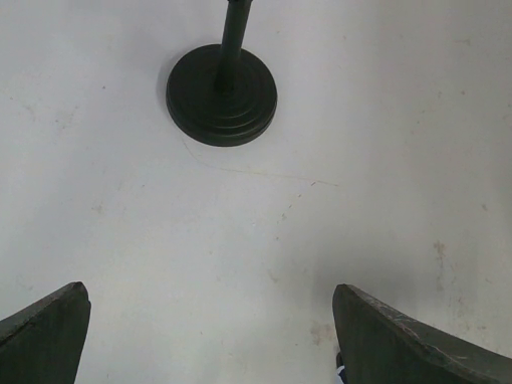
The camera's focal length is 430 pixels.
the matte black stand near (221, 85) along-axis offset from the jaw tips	30 cm
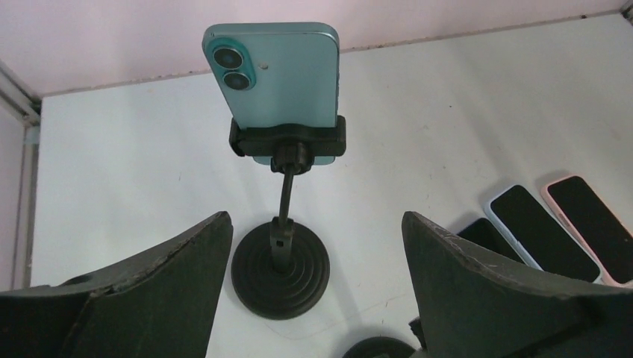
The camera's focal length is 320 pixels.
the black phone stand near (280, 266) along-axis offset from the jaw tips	6 cm
